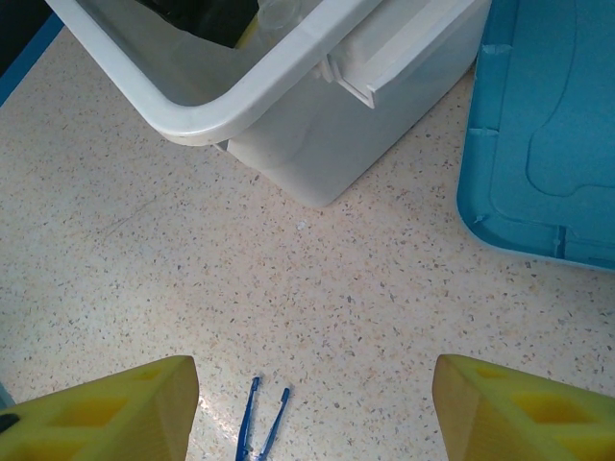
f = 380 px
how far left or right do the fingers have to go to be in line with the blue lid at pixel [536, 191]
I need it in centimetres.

15.4 right

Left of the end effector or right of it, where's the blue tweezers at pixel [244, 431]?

left

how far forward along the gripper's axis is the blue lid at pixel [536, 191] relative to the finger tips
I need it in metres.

0.175

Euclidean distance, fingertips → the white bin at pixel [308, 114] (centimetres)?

13.1

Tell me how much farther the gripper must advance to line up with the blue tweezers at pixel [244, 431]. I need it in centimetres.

11.2

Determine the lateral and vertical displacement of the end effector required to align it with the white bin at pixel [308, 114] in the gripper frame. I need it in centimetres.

0.2 left; 4.3 up

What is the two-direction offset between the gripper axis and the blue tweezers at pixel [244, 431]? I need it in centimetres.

4.9 left; 17.7 down

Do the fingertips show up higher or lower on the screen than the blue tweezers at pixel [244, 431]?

higher

